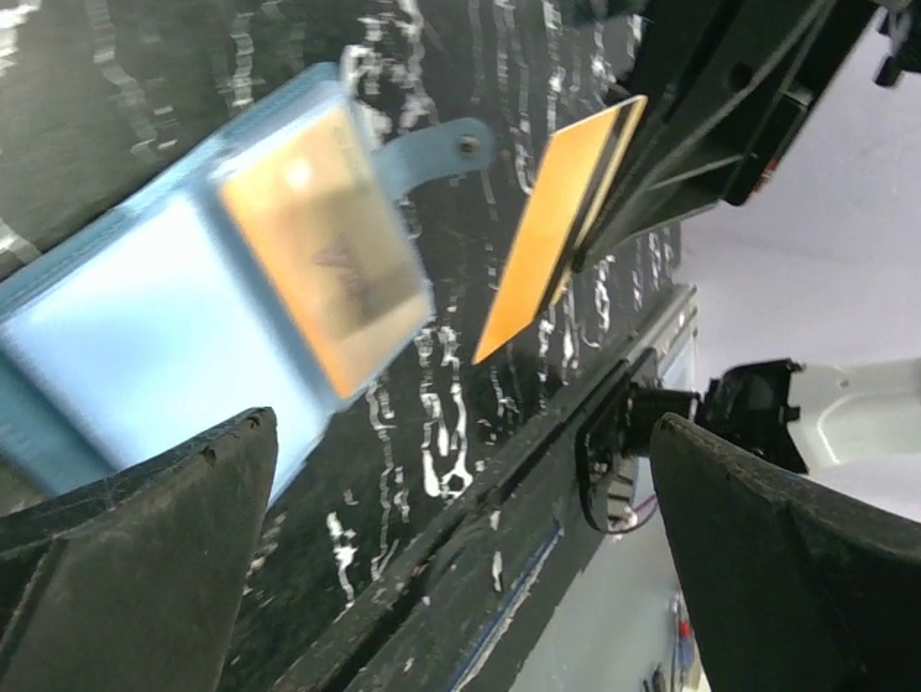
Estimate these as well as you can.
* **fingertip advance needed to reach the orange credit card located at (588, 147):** 8.4 cm
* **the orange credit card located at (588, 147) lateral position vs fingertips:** 3.7 cm to the right
